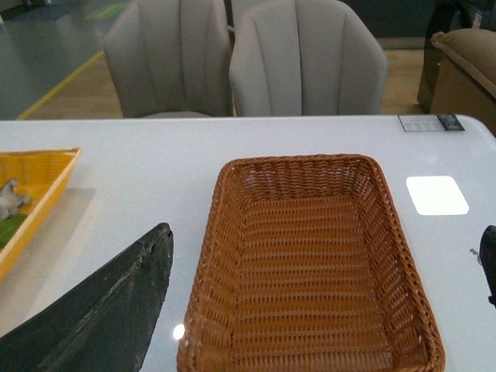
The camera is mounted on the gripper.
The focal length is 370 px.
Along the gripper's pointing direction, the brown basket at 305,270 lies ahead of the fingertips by 262 mm.
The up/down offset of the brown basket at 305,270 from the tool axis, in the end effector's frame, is 303 mm down.
